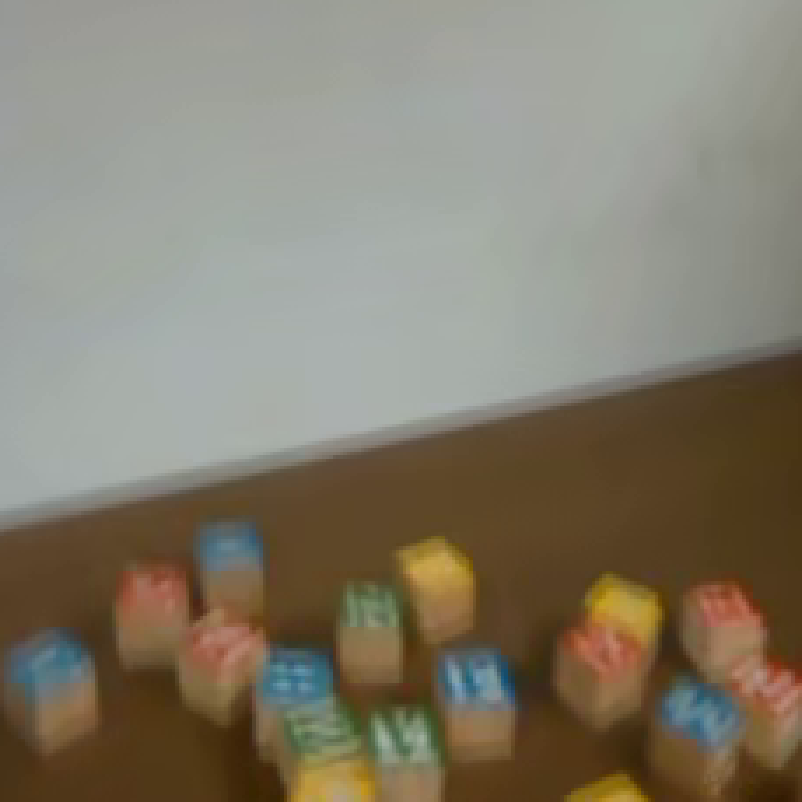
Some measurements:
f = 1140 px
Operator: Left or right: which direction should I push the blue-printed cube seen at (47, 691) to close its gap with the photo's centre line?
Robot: right
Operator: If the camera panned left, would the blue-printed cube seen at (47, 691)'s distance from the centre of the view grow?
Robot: no
